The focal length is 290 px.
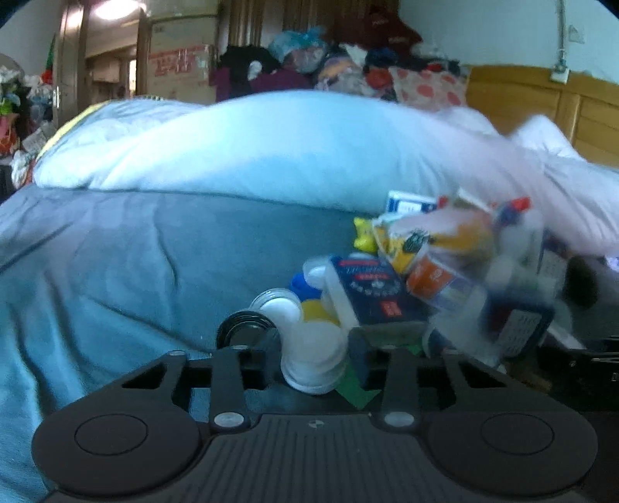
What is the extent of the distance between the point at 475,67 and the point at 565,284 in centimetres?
152.8

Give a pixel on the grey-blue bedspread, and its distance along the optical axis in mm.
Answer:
(135, 271), 249 mm

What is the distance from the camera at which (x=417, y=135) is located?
0.420m

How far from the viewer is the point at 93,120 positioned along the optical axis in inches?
23.87

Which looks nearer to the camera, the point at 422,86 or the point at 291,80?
the point at 422,86

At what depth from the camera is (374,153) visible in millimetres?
416

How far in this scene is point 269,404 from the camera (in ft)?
0.506

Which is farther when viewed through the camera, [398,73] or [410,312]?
[398,73]

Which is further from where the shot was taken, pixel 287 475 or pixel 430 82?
pixel 430 82

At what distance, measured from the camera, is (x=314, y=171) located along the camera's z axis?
42.7cm

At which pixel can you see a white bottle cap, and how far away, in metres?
(313, 356), 0.157 metres

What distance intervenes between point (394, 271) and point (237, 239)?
0.619 ft

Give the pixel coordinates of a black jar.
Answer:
(243, 329)

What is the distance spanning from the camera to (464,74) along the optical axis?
1191 mm

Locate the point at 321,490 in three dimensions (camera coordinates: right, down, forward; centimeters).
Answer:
(0.1, 3.9, 3.9)

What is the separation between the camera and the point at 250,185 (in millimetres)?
444

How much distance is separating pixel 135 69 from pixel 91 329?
6.436 ft

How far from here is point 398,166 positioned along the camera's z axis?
41.0 centimetres

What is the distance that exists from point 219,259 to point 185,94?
1.545 m

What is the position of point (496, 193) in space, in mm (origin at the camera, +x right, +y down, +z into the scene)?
(278, -113, 377)
